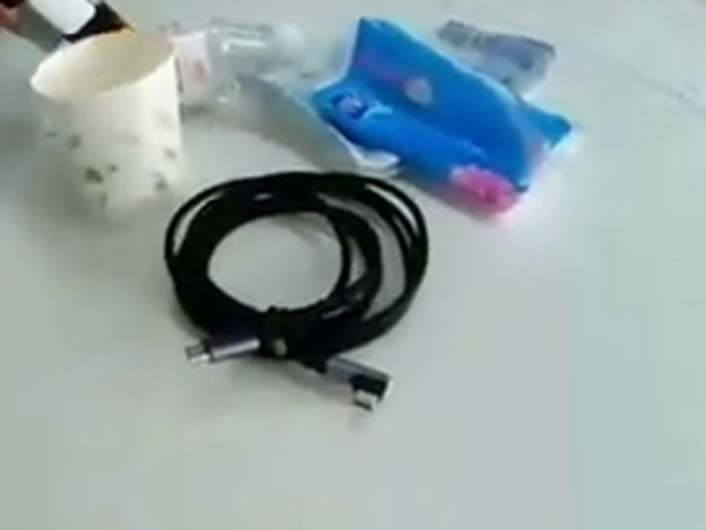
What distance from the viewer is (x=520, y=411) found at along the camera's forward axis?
196 mm

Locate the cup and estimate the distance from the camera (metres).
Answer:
(107, 118), 0.203 metres

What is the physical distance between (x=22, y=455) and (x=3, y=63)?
17.02 inches

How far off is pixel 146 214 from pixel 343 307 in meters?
0.120

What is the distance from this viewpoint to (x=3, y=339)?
0.201 metres

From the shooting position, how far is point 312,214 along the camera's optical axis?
26.4 cm

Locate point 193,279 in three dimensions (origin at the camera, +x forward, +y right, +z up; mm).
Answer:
(213, -64, -5)

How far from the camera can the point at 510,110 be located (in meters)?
0.280

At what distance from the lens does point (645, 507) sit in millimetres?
170

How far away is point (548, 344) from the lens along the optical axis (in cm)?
21.9

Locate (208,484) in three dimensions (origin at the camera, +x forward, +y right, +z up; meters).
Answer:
(0.166, -0.046, -0.073)

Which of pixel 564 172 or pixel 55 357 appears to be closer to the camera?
pixel 55 357

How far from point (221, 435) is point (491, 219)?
0.169 metres

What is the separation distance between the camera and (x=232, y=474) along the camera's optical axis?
170 millimetres

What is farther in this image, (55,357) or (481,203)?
(481,203)

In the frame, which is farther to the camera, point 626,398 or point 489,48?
point 489,48

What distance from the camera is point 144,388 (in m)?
0.191

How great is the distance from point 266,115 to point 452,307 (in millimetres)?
178
